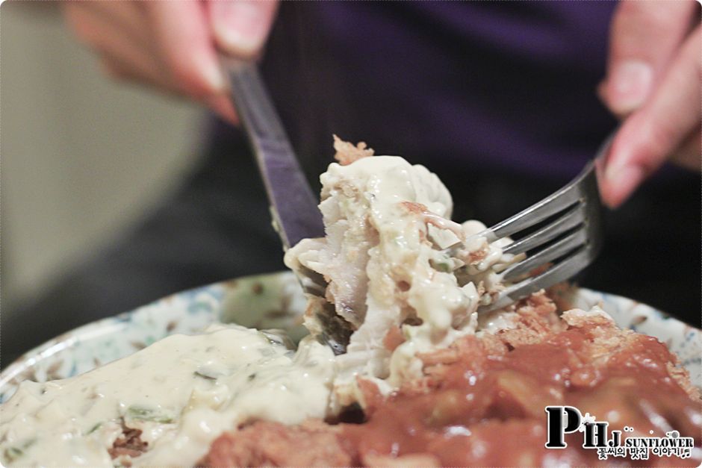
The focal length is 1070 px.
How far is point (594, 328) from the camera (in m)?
0.24
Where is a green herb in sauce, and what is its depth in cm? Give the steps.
Pixel: (148, 415)
Endpoints: (127, 410), (172, 419)
Apparent size = sqrt((172 - 127)**2 + (419 - 410)**2) = 46 px
Physical size ~ 1.0 cm
Depth = focal length * physical size / apparent size = 1070 * 1.0 / 46 = 23.3 cm
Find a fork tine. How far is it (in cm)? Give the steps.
Pixel: (544, 278)
Endpoints: (479, 313), (596, 250)
Apparent size = sqrt((596 - 479)**2 + (313 - 250)**2) = 133 px
Physical size ~ 3.2 cm
Depth = focal length * physical size / apparent size = 1070 * 3.2 / 133 = 25.7 cm
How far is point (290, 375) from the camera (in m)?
0.23
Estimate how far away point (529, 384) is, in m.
0.22
